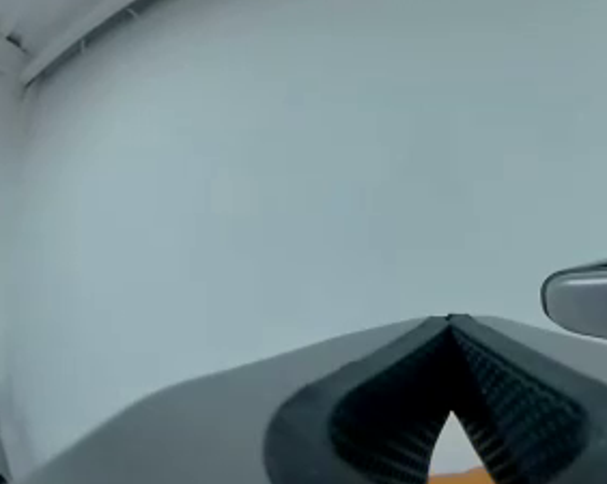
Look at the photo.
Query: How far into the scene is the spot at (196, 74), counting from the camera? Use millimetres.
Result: 1187
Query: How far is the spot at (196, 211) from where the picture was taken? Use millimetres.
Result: 1086
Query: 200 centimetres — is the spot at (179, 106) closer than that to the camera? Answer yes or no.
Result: Yes.
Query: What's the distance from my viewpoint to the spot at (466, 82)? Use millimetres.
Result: 667
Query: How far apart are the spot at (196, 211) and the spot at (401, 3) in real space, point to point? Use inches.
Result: 35.8
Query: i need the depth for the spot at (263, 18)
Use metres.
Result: 1.058
